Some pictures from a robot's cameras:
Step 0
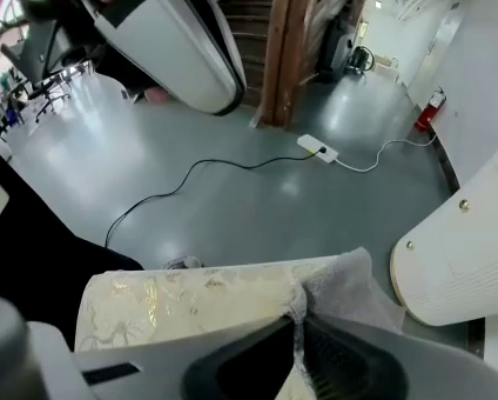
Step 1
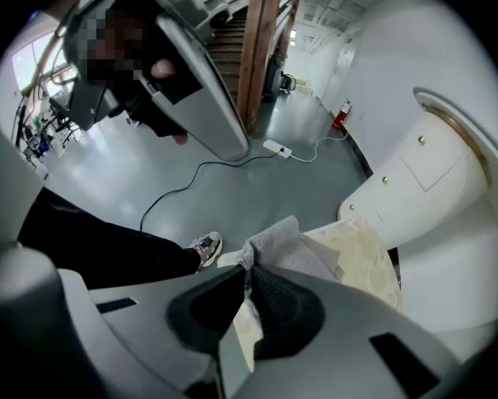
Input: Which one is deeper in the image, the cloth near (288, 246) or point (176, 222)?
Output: Point (176, 222).
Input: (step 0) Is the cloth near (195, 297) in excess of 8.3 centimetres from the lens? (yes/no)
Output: Yes.
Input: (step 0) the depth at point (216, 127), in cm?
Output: 106.6 centimetres.
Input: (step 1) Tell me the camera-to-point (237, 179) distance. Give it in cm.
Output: 74.0 centimetres.
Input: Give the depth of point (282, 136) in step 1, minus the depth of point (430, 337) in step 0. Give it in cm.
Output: 82.1 centimetres.
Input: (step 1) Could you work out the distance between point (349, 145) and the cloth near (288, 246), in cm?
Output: 193.1 centimetres.
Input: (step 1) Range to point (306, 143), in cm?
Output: 112.2 centimetres.
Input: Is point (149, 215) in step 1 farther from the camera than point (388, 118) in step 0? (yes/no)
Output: No.
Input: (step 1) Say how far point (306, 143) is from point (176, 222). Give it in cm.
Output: 127.9 centimetres.
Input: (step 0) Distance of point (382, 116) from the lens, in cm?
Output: 132.0 centimetres.
